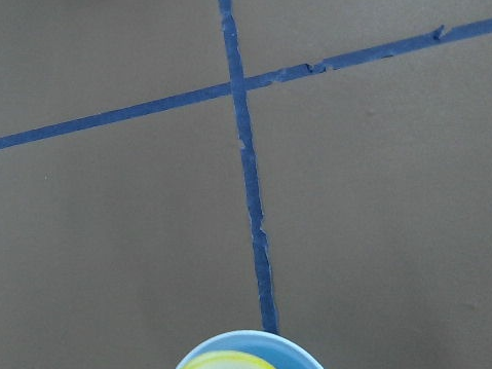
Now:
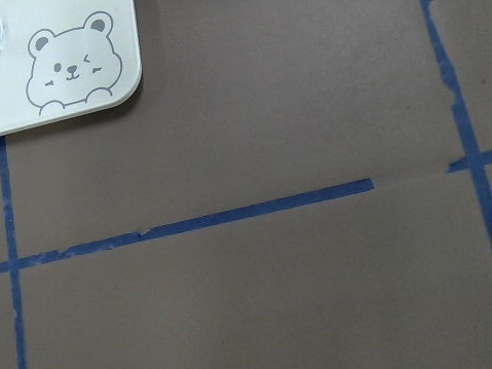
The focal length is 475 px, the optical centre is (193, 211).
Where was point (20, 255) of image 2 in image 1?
[246, 74]
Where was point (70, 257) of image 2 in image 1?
[326, 70]
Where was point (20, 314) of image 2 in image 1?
[250, 144]
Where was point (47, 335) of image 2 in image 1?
[295, 168]
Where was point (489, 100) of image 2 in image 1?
out of view
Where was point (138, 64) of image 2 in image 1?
out of view
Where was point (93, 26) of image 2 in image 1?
out of view
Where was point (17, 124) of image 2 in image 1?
out of view
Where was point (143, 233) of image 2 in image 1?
[440, 34]
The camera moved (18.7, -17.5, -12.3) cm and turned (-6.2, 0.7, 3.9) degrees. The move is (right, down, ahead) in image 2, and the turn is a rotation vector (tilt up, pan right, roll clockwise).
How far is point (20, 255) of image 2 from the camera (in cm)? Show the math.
In image 1: (246, 74)
Lens distortion: small
Corrected for the turn = (246, 74) rotated by (6.2, -0.7, -3.9) degrees = (230, 13)
Parallax in y = 13 - 255 = -242 px
Pixels from centre = 13 - 211 = -198 px
Depth = (focal length * move down - pixels from centre * move ahead) / parallax = (475 * (-17.5) - (-198) * (-12.3)) / (-242) = (-8312.5 - 2435.4) / (-242) = -10747.9 / (-242) = 44.4 cm
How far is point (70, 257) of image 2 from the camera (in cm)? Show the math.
In image 1: (326, 70)
Lens distortion: small
Corrected for the turn = (326, 70) rotated by (6.2, -0.7, -3.9) degrees = (313, 4)
Parallax in y = 4 - 257 = -253 px
Pixels from centre = 4 - 211 = -207 px
Depth = (focal length * move down - pixels from centre * move ahead) / parallax = (475 * (-17.5) - (-207) * (-12.3)) / (-253) = (-8312.5 - 2546.1) / (-253) = -10858.6 / (-253) = 42.9 cm
